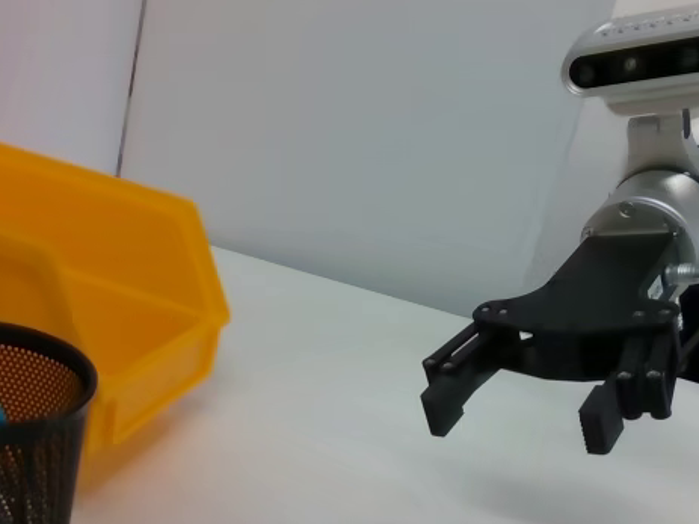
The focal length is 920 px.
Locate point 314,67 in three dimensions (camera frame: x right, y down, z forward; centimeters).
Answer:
(-3.1, -17.4, 83.3)

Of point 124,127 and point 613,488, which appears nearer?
point 613,488

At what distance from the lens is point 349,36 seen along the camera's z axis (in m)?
0.821

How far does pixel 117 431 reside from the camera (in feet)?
1.419

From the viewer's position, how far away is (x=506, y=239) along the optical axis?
853 mm

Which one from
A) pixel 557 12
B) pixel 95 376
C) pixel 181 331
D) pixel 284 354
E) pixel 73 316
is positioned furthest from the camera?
pixel 557 12

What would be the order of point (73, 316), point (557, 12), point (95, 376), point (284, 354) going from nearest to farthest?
point (95, 376)
point (73, 316)
point (284, 354)
point (557, 12)

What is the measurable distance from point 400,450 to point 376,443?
0.051 ft

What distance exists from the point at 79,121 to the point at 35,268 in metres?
0.416

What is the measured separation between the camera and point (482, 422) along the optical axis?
0.618 meters

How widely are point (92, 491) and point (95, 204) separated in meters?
0.174

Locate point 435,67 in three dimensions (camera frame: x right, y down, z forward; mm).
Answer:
(76, -171, 819)

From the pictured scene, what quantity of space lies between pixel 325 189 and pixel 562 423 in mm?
334

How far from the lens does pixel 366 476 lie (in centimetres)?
51.1

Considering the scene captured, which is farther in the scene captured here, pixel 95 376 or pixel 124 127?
pixel 124 127

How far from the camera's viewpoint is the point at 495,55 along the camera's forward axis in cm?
81.1

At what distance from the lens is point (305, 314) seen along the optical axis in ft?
2.435

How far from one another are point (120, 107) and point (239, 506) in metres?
0.502

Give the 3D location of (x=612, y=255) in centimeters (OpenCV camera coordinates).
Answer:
(12.4, -0.3, 43.7)

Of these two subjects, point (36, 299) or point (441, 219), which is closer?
point (36, 299)

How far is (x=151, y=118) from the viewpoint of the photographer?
2.845 feet

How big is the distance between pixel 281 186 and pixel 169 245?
0.351 m

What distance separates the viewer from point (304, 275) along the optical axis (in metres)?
0.843
